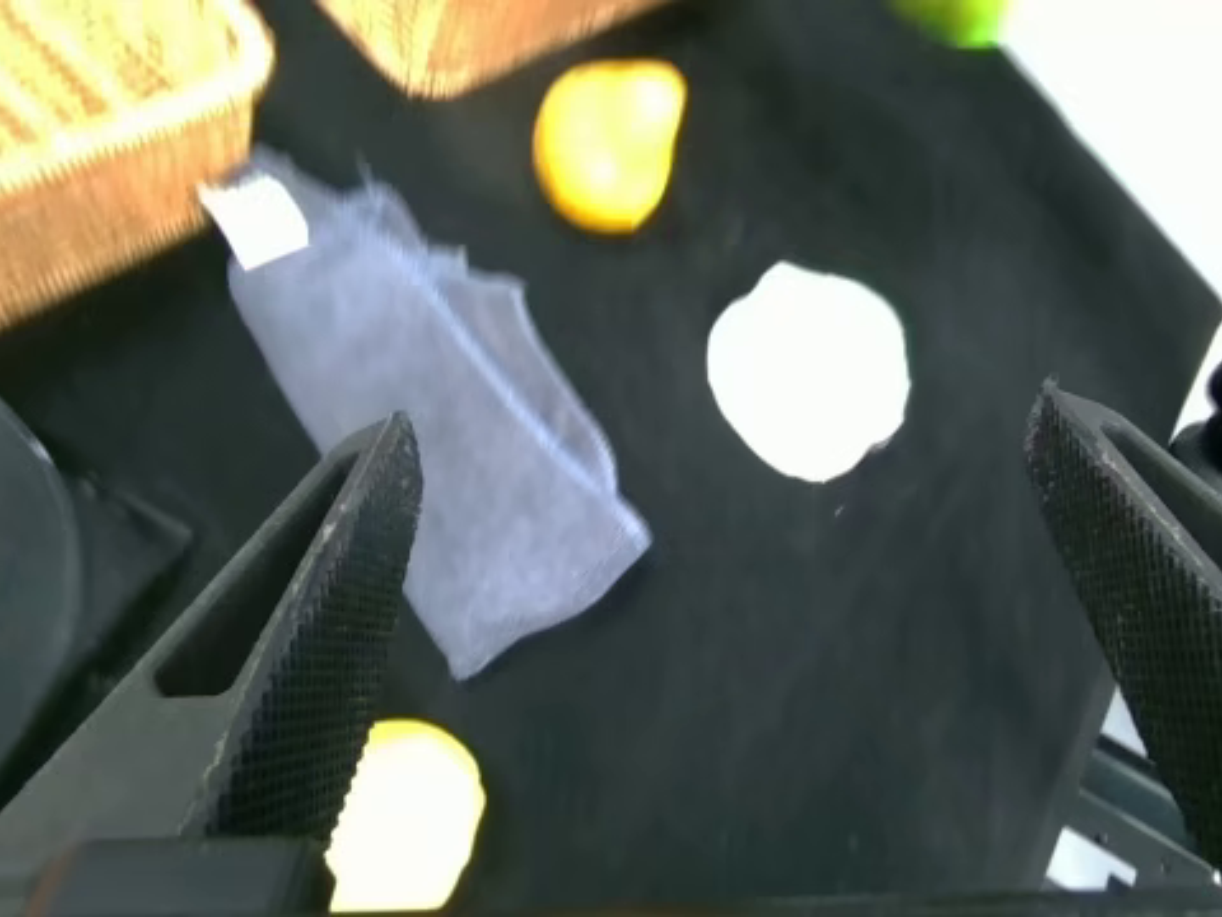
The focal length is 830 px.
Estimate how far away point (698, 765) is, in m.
0.323
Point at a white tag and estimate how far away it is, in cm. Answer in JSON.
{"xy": [255, 215], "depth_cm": 29.7}
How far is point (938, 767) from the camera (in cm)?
37.9
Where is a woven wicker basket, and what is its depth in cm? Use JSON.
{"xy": [52, 110], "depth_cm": 29.9}
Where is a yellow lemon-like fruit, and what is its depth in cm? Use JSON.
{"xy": [612, 105], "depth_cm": 37.5}
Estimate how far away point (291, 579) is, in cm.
8.6
